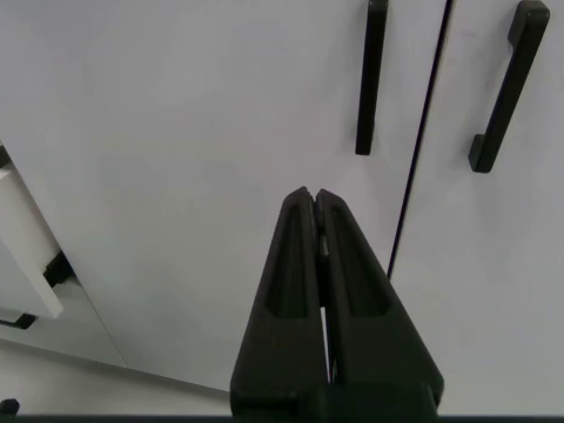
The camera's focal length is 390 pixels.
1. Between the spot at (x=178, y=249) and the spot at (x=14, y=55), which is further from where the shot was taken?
The spot at (x=178, y=249)
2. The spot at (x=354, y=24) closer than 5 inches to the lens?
No
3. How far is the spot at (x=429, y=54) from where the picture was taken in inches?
Approximately 9.7 inches
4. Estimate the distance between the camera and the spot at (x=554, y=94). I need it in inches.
Approximately 9.8 inches
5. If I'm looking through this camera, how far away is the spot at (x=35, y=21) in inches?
Approximately 10.9 inches
